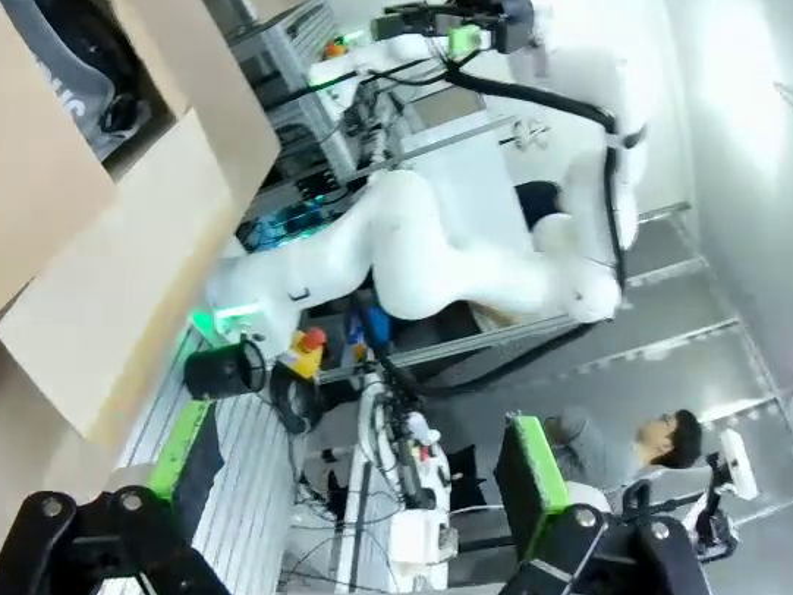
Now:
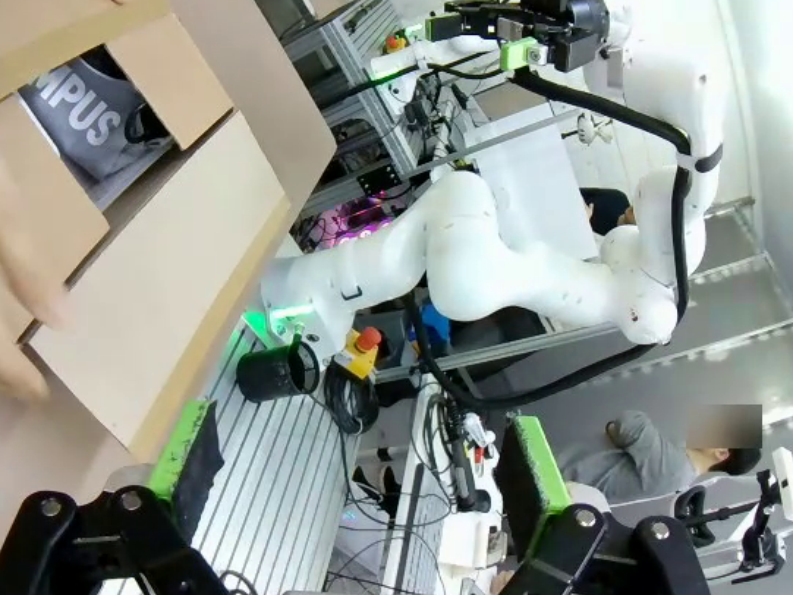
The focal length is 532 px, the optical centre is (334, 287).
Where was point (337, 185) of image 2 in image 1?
[275, 189]
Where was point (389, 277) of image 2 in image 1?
[334, 277]
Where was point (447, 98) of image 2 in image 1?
[385, 105]
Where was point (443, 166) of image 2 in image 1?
[381, 171]
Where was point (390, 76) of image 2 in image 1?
[330, 82]
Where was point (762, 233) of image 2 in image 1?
[699, 237]
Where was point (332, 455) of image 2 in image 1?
[279, 454]
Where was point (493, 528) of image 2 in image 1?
[442, 525]
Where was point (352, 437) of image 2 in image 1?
[299, 437]
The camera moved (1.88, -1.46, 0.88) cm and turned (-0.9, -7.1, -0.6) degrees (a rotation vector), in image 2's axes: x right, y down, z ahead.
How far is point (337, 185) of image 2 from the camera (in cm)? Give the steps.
Match in image 1: (275, 189)
Lens distortion: small
Without the rotation = (275, 189) rotated by (0.9, 7.1, 0.6) degrees = (342, 181)
Shift in x = 342 - 337 = 5 px, too small to triangulate
Depth by eye ≈ 202.5 cm
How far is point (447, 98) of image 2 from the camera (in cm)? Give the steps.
Match in image 1: (385, 105)
Lens distortion: too large to triangulate
Depth by eye ≈ 236.3 cm
